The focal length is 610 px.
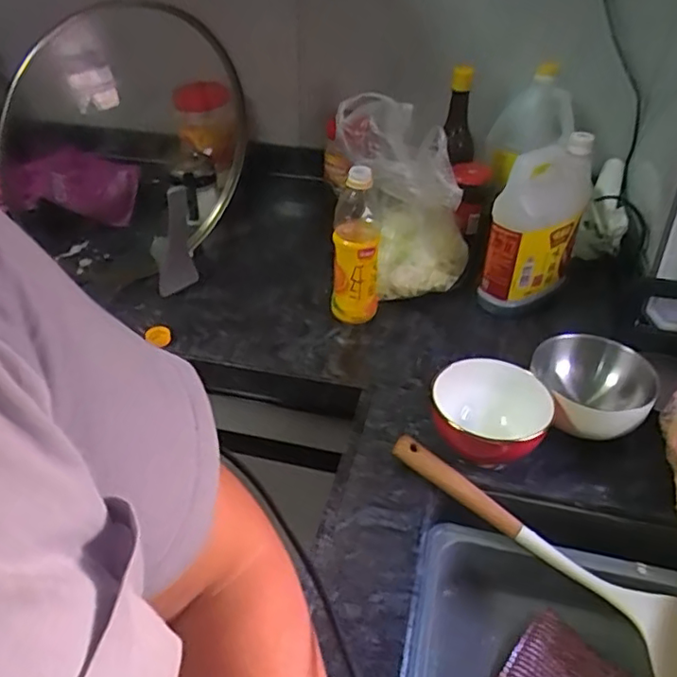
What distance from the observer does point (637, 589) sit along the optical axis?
56.2 cm

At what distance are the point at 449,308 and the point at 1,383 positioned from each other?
30.37 inches

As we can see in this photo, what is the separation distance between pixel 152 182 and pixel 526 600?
1.027 metres

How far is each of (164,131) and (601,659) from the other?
1.152 meters

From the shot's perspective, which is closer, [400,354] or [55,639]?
[55,639]

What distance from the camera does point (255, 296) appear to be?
906 millimetres

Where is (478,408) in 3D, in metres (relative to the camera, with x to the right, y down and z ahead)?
(0.151, 0.076, 0.652)

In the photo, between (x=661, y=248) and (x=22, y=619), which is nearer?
(x=22, y=619)

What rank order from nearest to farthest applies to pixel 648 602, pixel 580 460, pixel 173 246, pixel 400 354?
1. pixel 648 602
2. pixel 580 460
3. pixel 400 354
4. pixel 173 246

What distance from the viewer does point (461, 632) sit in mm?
597

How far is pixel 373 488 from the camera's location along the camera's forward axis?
2.007 ft

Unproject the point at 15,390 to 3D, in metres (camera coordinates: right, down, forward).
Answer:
(-0.098, 0.016, 0.184)

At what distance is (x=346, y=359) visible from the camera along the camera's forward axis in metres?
0.795

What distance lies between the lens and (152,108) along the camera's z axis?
1220 mm

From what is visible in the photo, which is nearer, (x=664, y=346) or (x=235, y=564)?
(x=235, y=564)

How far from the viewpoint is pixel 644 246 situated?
91.4cm

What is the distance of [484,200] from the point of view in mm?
943

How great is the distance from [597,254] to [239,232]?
60.8cm

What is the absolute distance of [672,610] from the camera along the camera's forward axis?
560 millimetres

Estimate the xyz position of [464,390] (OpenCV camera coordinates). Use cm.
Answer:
(13.7, 5.6, 65.9)

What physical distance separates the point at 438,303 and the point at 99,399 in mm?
716

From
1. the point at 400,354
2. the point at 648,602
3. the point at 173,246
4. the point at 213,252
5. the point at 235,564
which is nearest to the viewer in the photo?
the point at 235,564

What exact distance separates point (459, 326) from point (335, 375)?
235 millimetres
